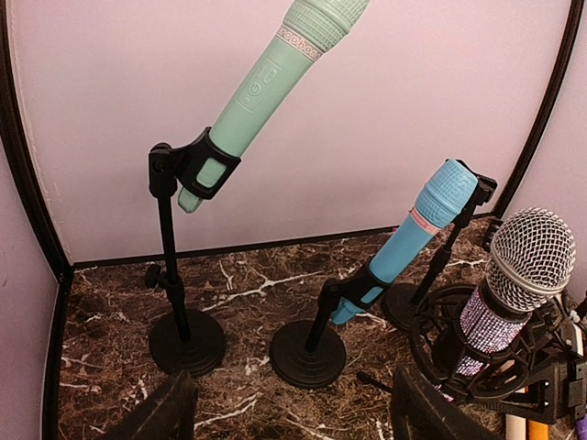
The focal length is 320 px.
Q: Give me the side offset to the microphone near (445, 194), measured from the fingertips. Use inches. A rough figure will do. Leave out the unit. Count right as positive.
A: +6
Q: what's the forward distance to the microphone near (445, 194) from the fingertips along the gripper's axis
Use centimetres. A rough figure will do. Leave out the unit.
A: 19
